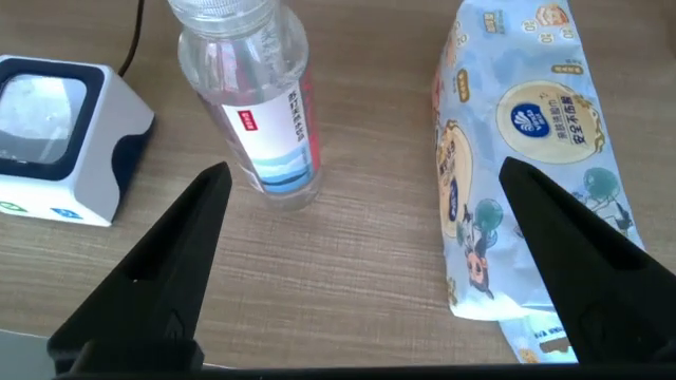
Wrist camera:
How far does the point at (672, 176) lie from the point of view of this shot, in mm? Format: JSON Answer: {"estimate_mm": 295}
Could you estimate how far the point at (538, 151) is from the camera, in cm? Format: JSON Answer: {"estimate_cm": 19.0}
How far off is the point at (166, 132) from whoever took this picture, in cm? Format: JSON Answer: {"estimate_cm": 31.0}
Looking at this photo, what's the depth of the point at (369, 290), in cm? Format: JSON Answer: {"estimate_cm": 25.9}
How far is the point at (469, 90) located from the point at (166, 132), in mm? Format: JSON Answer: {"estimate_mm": 255}
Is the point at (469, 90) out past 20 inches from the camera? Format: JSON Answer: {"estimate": false}
